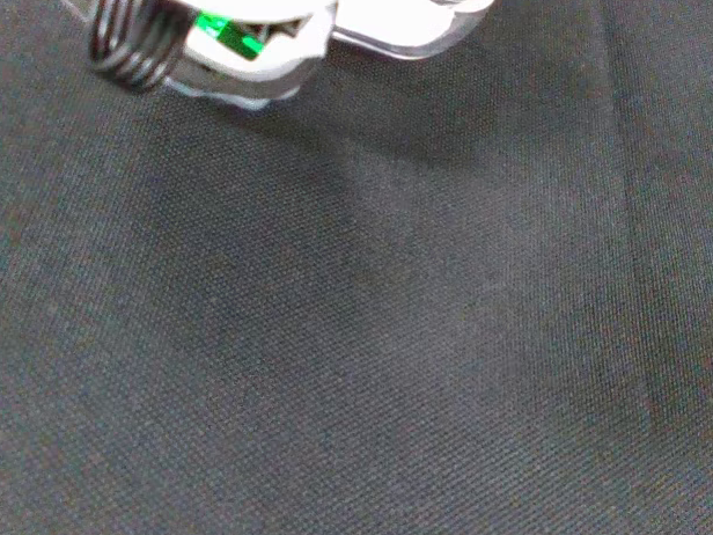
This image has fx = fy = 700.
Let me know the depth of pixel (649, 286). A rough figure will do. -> 135mm
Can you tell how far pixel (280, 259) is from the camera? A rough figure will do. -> 120mm
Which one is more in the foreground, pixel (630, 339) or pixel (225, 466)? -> pixel (225, 466)
